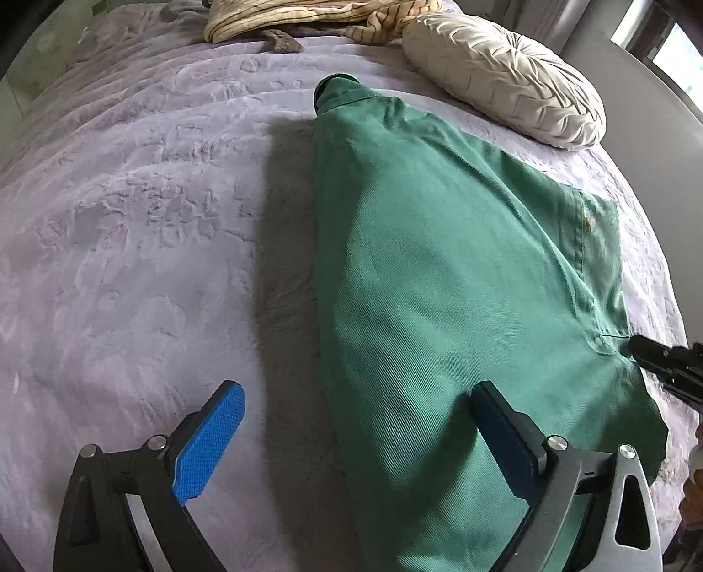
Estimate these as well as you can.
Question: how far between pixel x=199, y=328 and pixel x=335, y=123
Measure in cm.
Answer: 15.3 centimetres

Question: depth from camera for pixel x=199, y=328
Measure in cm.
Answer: 14.0 centimetres

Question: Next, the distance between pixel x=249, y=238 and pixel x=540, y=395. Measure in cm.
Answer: 19.1 centimetres

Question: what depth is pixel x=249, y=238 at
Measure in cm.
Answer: 16.7 centimetres

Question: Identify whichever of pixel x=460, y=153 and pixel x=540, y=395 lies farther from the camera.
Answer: pixel x=460, y=153

